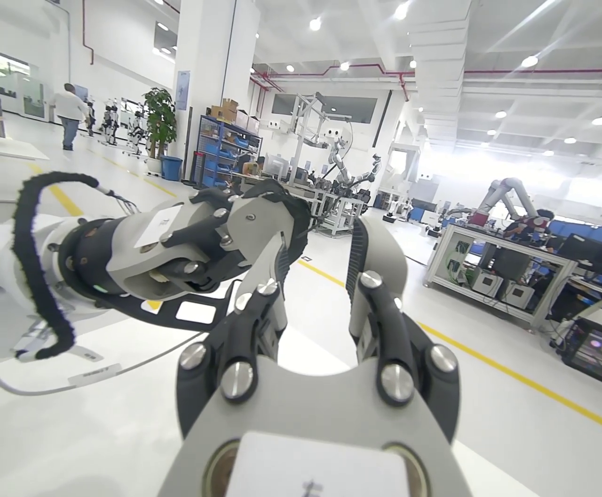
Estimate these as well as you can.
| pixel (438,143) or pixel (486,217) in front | Pixel (486,217). |
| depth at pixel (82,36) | 485 centimeters. |
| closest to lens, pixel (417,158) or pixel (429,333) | Pixel (429,333). |
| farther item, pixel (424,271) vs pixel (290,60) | Pixel (290,60). |
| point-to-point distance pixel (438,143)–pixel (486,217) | 457 centimeters. |
